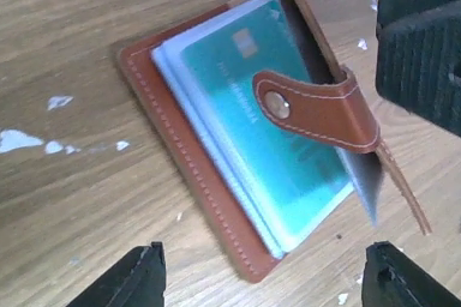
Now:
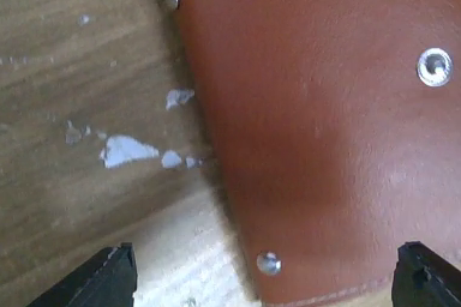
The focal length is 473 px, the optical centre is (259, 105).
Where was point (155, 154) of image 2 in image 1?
[39, 143]
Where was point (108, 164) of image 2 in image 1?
[1, 150]
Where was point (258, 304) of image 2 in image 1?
hidden
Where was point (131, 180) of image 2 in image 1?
[20, 162]
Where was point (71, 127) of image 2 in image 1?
out of view
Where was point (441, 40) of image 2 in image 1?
moved
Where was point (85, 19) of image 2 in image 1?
out of view
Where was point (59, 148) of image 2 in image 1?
out of view
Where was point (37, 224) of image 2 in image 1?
out of view
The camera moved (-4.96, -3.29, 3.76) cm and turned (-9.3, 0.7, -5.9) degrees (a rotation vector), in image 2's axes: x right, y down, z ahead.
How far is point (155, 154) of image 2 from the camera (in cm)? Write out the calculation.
In image 1: (39, 143)
Lens distortion: small
With the camera's turn undone = (39, 143) rotated by (9.3, -0.7, 5.9) degrees = (32, 43)
Shift in x = 32 - 155 = -123 px
Pixels from centre = 32 - 259 = -227 px
Depth = (focal length * move right - pixels from centre * move ahead) / shift = (473 * (-4.96) - (-227) * 3.76) / (-123) = (-2346.08 - (-853.52)) / (-123) = -1492.56 / (-123) = 12.1 cm
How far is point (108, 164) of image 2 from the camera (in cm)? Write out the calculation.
In image 1: (1, 150)
Lens distortion: small
With the camera's turn undone = (1, 150) rotated by (9.3, -0.7, 5.9) degrees = (-6, 46)
Shift in y = 46 - 164 = -118 px
Pixels from centre = 46 - 105 = -59 px
Depth = (focal length * move down - pixels from centre * move ahead) / shift = (473 * (-3.29) - (-59) * 3.76) / (-118) = (-1556.17 - (-221.84)) / (-118) = -1334.33 / (-118) = 11.3 cm
